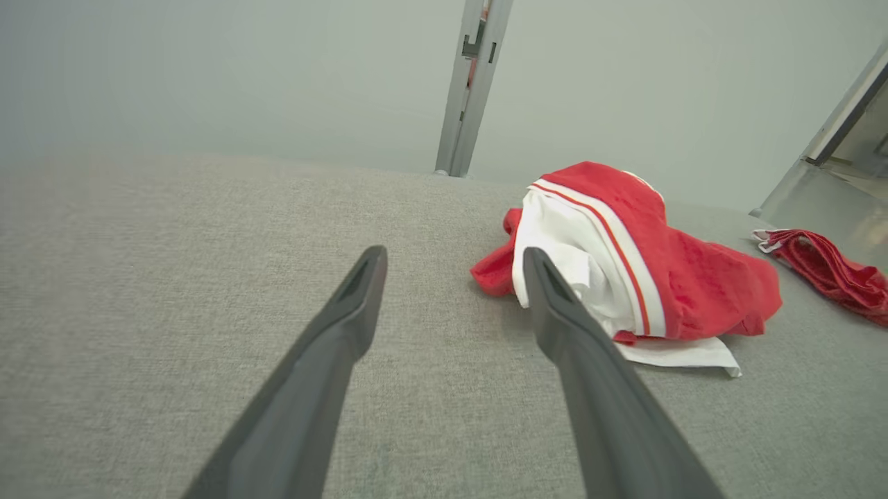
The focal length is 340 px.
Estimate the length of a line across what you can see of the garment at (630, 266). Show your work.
Actual size ≈ 20.7 cm
Edge pixels: (509, 211), (765, 327)
Size in pixels = √((765 − 509)² + (327 − 211)²) = 281 px
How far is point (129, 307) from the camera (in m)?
0.190
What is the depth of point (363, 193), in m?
0.344
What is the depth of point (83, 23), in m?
0.473
